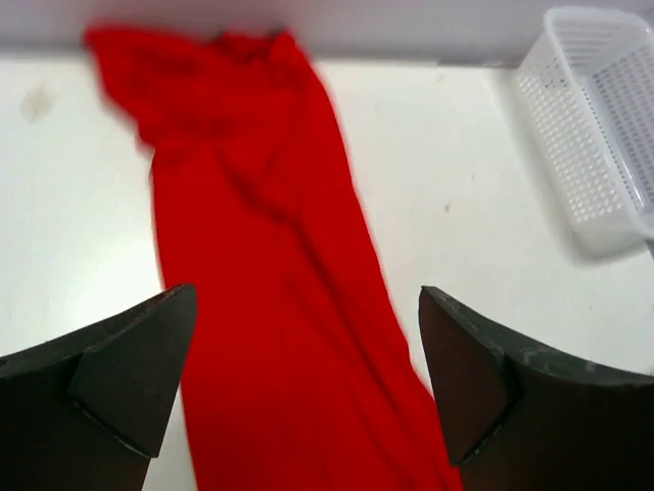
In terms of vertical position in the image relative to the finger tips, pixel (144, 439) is further down.
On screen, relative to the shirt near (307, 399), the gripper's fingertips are higher.
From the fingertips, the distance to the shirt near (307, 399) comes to 27.3 cm.
